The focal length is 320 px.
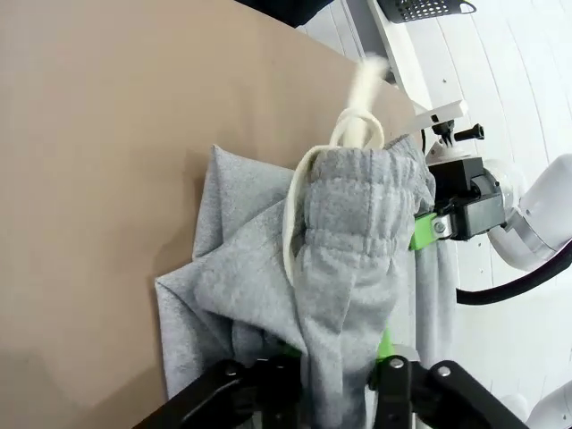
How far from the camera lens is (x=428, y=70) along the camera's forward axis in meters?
1.406

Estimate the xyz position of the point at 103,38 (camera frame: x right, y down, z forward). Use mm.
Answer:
(-76, -76, 106)

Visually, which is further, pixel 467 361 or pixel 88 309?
pixel 467 361

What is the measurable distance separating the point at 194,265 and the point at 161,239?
0.018m

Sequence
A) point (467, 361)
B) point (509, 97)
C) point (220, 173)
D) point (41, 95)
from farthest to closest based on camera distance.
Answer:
point (467, 361) > point (509, 97) > point (220, 173) > point (41, 95)

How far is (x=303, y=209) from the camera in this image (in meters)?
0.114

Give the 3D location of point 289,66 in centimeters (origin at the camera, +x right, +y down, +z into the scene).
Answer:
(0.3, -11.5, 22.6)

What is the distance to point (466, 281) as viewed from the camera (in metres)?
1.598

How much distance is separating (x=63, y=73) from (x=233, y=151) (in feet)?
0.309

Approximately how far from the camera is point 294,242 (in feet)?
0.366

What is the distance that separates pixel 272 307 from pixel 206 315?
4.2cm

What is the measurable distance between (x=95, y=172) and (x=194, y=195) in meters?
0.048

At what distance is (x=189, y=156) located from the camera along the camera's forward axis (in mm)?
141

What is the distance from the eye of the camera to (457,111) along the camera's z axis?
0.961 feet

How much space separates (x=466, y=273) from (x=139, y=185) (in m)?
1.851

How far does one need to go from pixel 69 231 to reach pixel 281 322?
3.02 inches

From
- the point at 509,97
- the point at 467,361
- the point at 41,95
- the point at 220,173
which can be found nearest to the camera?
the point at 41,95

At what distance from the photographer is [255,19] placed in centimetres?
19.9

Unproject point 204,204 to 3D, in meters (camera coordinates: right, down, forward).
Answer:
(-0.037, -0.007, 0.144)

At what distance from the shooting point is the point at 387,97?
472 millimetres

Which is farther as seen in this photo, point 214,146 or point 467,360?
point 467,360

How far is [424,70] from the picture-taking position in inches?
55.72

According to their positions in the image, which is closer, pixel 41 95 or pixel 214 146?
pixel 41 95
